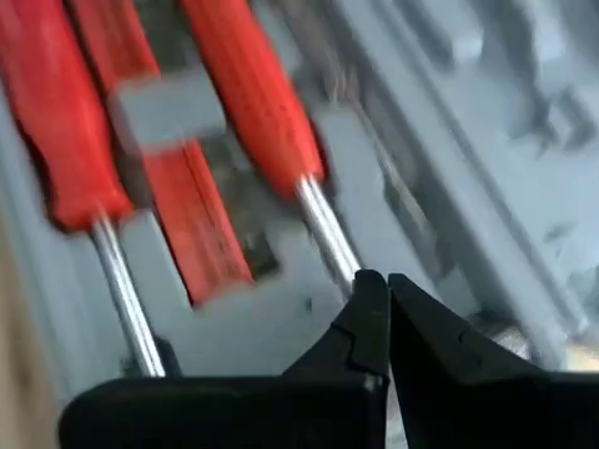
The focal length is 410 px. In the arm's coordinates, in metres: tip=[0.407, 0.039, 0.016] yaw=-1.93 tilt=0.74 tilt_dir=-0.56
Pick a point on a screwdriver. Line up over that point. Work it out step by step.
Screwdriver: at (326, 243)
Spot straight below the gripper: (380, 300)
Offset right in the image ≈ -0.017 m
Offset up in the image ≈ 0.014 m
Image right, in the arm's axes = (cos(yaw), sin(yaw)) = (cos(-1.93), sin(-1.93)) = (-0.352, -0.936)
Image up, in the arm's axes = (-sin(yaw), cos(yaw)) = (0.936, -0.352)
Move = offset right × image right + offset up × image up = -0.017 × (-0.352, -0.936) + 0.014 × (0.936, -0.352) = (0.019, 0.011) m
New position = tip + move = (0.407, 0.039) + (0.019, 0.011) = (0.426, 0.050) m
Length of the move = √(0.019² + 0.011²) = 0.022 m
Already lined up (within 0.02 m)? 0.022 ≥ 0.02, so no
